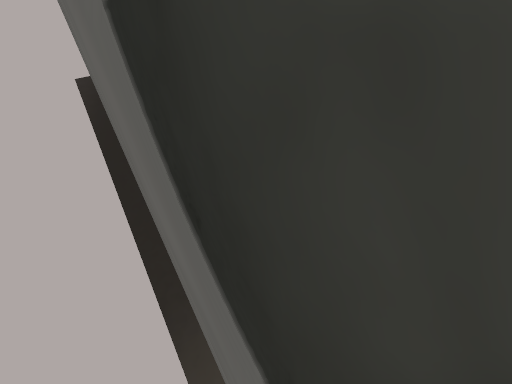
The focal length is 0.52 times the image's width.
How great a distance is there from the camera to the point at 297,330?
33.9cm

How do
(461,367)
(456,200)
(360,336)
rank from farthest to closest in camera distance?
(360,336)
(461,367)
(456,200)

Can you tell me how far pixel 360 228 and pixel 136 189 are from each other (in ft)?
6.684

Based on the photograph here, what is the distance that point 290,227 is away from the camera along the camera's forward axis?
243mm

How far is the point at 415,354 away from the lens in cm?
16.0

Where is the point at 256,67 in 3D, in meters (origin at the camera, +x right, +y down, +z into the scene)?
(0.000, -0.087, 0.191)

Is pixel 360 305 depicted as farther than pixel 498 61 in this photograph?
Yes

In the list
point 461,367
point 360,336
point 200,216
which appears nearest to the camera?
point 461,367

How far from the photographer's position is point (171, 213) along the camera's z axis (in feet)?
0.102

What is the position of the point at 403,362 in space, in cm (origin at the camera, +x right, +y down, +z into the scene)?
(9.4, 10.8, 17.3)

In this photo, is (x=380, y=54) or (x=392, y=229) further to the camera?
(x=392, y=229)

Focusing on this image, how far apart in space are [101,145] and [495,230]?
8.389 feet

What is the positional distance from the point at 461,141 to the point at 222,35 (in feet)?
0.622

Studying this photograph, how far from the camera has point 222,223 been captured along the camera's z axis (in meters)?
0.480

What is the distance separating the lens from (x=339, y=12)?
0.385 feet

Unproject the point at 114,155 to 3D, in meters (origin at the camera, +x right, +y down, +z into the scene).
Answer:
(-1.128, -0.291, 2.170)

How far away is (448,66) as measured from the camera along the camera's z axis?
9.0 centimetres

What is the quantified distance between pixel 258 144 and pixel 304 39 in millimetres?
104

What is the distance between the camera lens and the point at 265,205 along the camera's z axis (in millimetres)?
274

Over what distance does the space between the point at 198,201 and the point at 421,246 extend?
0.524 metres

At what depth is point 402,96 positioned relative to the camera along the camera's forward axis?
107mm

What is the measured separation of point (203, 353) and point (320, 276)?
4.560 ft

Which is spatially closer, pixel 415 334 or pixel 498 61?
pixel 498 61
